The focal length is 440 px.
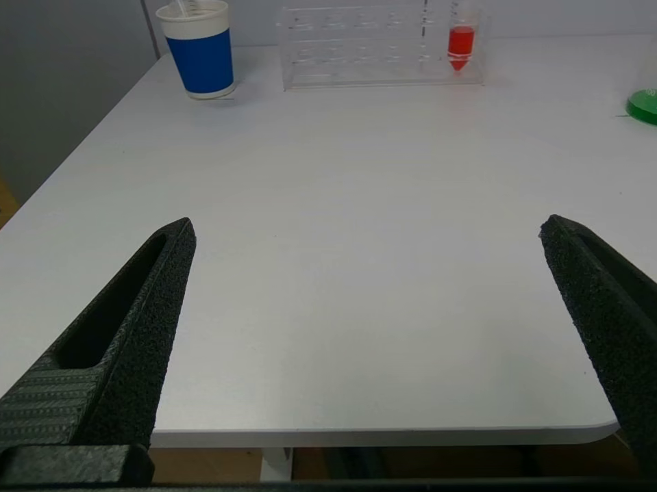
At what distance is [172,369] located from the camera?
0.815ft

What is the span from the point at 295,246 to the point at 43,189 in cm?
24.9

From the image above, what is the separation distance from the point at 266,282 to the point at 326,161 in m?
0.155

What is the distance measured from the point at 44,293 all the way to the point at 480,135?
0.388 metres

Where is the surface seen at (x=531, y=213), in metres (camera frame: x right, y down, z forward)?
(0.154, -0.024, 0.330)

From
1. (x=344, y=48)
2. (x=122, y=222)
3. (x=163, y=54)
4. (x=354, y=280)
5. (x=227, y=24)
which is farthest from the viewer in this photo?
(x=163, y=54)

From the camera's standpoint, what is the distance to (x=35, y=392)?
0.234 ft

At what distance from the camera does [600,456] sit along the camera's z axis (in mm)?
240

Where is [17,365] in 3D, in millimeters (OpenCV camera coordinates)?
(-180, 70, 259)

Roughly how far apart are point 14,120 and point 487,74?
0.890 m

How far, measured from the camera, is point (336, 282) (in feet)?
0.954

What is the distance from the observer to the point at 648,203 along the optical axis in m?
0.331

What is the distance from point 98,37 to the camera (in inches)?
29.17

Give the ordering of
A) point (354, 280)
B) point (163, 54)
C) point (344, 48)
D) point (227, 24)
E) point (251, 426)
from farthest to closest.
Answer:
1. point (163, 54)
2. point (344, 48)
3. point (227, 24)
4. point (354, 280)
5. point (251, 426)

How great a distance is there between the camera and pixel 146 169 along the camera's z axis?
41.5 cm

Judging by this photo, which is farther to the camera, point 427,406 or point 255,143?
point 255,143

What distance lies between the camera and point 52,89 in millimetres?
826

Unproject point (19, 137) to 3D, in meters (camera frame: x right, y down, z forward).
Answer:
(-0.634, -0.222, 0.913)

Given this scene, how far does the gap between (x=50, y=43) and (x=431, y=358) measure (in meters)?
0.849

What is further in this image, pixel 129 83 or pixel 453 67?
pixel 129 83

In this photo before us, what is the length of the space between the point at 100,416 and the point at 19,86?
0.982m

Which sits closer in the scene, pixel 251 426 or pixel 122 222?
pixel 251 426

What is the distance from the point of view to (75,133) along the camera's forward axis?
89.3 centimetres
